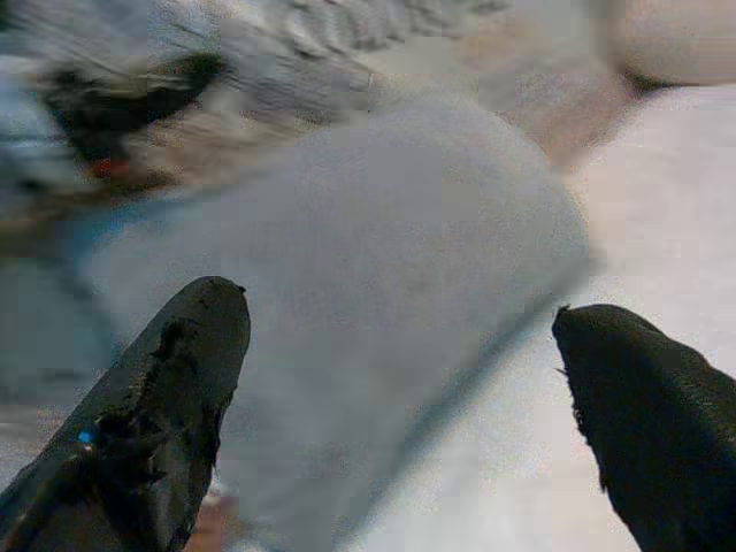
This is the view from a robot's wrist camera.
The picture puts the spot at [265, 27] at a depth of 397 mm.
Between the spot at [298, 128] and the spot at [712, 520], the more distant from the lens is the spot at [298, 128].
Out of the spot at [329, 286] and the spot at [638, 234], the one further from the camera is the spot at [638, 234].
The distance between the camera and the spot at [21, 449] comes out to 257 mm.
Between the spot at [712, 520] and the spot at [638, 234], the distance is 491 mm.
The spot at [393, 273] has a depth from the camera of 297 mm.
